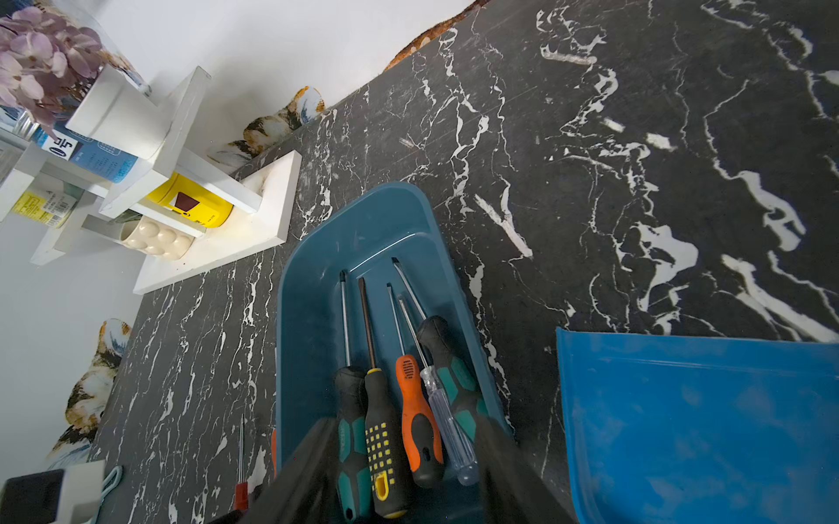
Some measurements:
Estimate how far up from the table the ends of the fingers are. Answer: The tips are 0.143 m up.
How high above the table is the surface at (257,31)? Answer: It's 0.127 m up.
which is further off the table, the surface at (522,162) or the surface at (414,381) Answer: It's the surface at (414,381).
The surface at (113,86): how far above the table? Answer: It's 0.220 m up.
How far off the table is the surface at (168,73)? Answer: It's 0.167 m up.
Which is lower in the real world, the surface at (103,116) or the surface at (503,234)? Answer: It's the surface at (503,234).
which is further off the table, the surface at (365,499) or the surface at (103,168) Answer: The surface at (103,168) is higher.
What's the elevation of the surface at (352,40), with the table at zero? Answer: Its height is 0.044 m.
